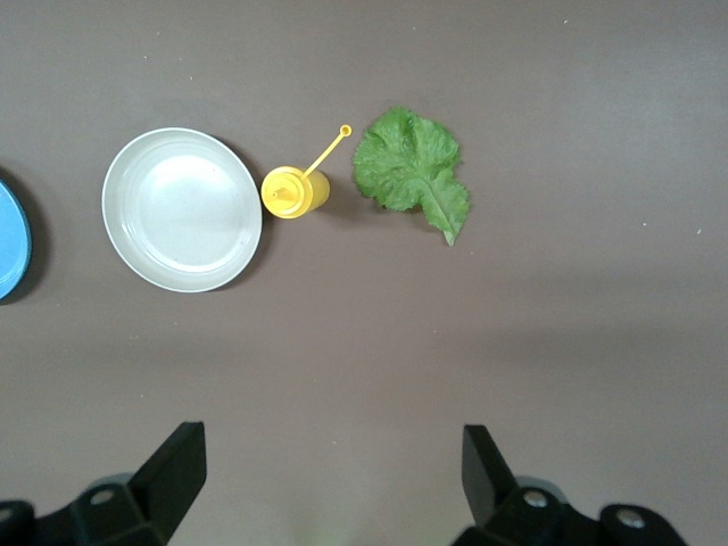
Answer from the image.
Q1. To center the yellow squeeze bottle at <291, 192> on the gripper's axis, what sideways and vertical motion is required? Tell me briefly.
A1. You'd go 53 millimeters to the left and 105 millimeters up.

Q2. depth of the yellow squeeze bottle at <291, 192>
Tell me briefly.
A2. That's 390 millimeters.

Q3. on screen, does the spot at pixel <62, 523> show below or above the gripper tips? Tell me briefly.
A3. In the picture, the spot at pixel <62, 523> is below the gripper tips.

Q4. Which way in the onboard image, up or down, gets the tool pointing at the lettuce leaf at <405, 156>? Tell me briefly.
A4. Go up to aim at the lettuce leaf at <405, 156>.

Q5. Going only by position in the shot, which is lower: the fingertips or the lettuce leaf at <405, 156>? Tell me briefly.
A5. In the shot, the fingertips appear lower than the lettuce leaf at <405, 156>.

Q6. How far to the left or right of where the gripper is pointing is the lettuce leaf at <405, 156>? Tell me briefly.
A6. It's 59 millimeters to the right.

